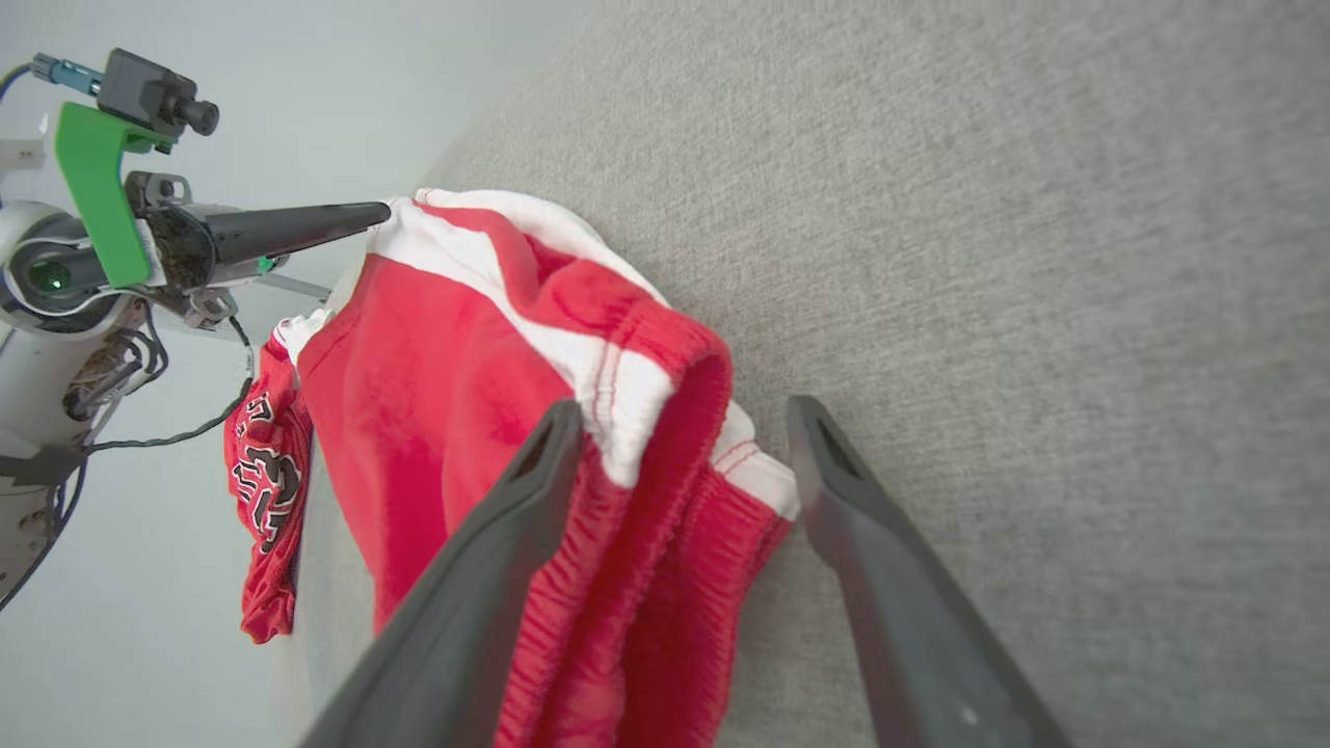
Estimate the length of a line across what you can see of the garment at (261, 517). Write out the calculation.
Physical span ~ 29.2 cm
Opposite edges: (253, 639), (274, 333)
Span in the image = sqrt((274 - 253)**2 + (639 - 333)**2) = 307 px
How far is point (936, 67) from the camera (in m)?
0.112
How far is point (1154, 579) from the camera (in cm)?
7.4
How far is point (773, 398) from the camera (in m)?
0.124
